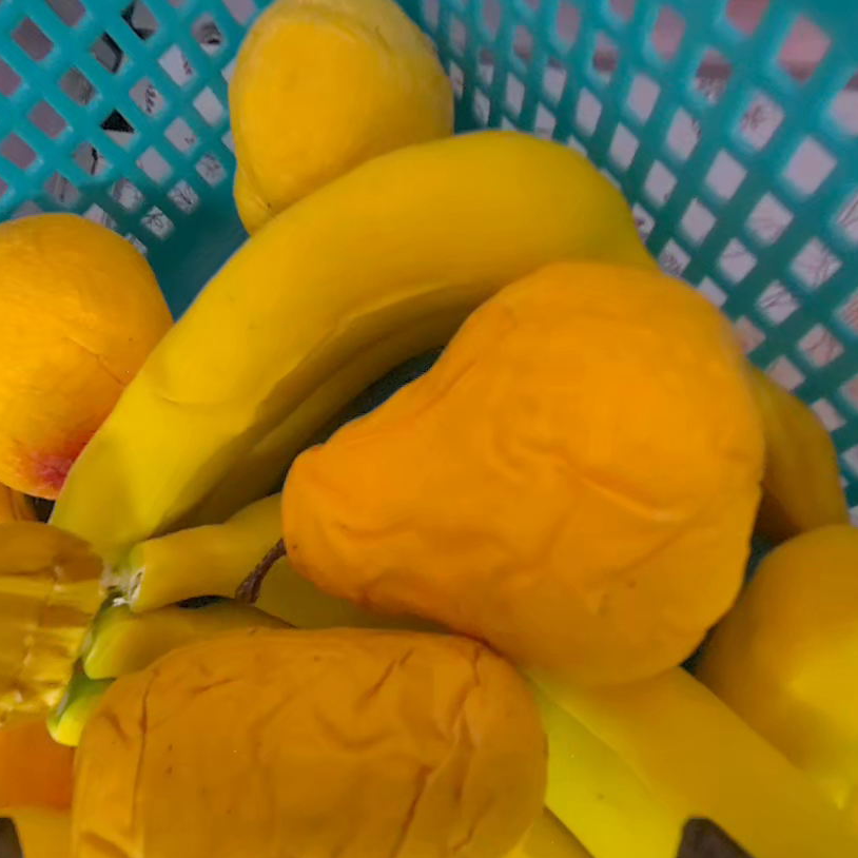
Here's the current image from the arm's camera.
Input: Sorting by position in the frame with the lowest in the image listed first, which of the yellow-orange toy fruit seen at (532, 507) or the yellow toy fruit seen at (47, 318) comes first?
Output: the yellow-orange toy fruit
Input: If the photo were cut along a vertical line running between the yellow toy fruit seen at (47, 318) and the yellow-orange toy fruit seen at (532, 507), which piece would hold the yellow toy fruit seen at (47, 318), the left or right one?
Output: left
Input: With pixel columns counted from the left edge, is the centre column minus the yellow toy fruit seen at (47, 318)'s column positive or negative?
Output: positive
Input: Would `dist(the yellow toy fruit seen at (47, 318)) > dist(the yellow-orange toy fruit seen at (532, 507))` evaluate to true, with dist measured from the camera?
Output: yes
